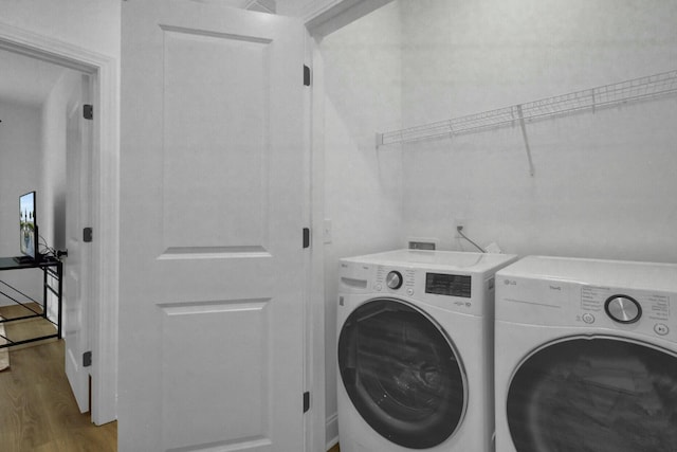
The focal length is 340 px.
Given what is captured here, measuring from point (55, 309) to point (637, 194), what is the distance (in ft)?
15.6

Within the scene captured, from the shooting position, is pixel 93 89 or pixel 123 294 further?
pixel 93 89

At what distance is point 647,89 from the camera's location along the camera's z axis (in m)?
1.44

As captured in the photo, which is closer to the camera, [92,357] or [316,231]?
[316,231]

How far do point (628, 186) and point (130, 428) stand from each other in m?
2.23

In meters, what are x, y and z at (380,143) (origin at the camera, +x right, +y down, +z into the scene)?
(0.25, -0.50, 2.08)

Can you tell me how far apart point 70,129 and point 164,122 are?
55.8 inches

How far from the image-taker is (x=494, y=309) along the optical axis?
1225mm

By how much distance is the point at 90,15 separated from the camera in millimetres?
1809

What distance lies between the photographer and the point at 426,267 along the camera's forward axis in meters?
1.32

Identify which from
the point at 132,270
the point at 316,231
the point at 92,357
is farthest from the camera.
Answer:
the point at 92,357

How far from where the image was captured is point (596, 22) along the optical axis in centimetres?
156

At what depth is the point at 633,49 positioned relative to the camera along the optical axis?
4.82 feet

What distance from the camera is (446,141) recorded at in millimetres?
2041

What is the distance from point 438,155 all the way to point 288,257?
46.2 inches

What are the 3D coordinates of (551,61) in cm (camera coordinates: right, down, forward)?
(105, -81, 169)

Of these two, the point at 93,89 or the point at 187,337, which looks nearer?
the point at 187,337

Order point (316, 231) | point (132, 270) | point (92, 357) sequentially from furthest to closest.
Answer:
1. point (92, 357)
2. point (316, 231)
3. point (132, 270)

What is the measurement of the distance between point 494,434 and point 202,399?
3.60ft

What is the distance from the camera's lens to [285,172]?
144 centimetres

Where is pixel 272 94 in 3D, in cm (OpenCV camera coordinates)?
(-27, -54, 141)

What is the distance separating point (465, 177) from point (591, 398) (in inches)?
50.2

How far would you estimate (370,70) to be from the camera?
204 cm
